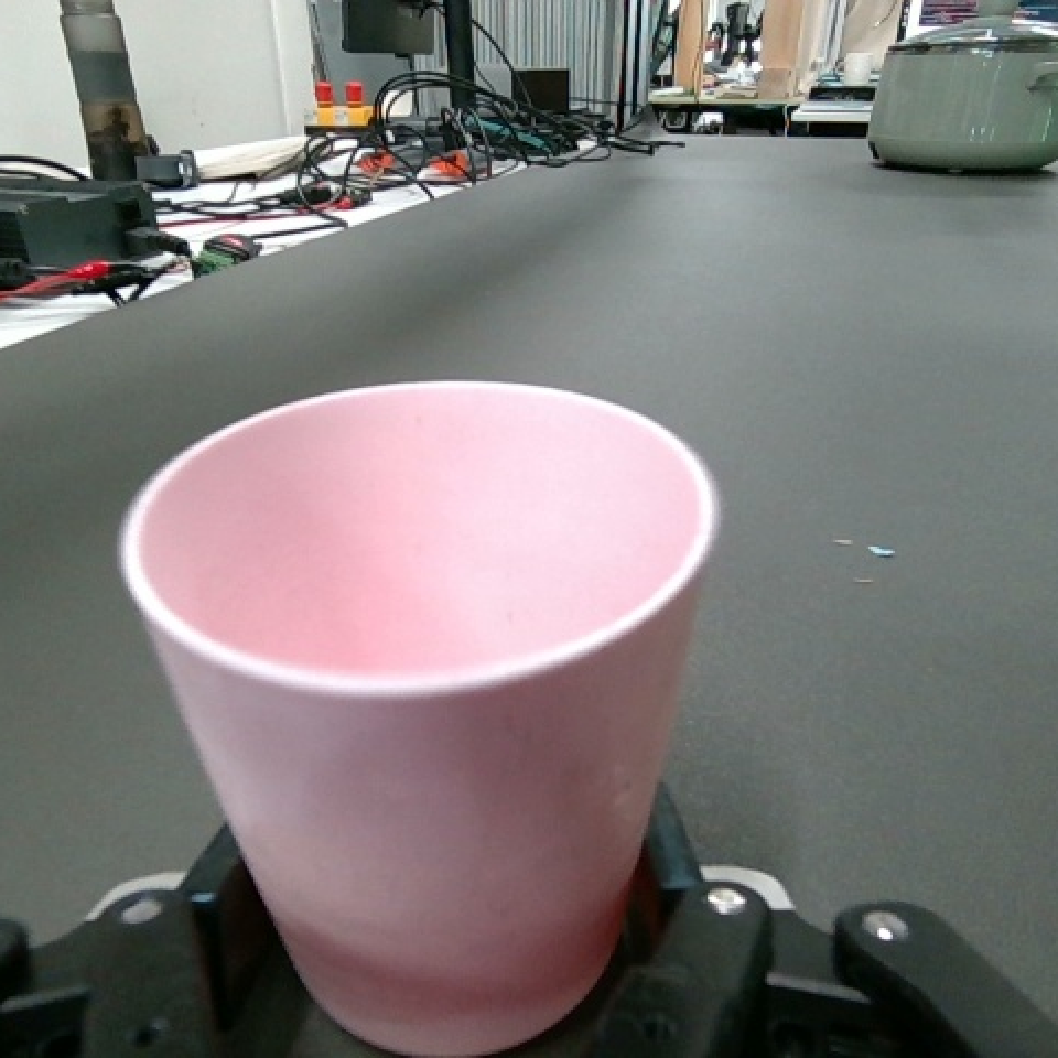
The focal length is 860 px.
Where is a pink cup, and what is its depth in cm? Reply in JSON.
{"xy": [413, 594], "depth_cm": 15.1}
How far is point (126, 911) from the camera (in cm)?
11.3
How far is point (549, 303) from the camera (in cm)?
51.2
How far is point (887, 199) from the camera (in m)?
0.88
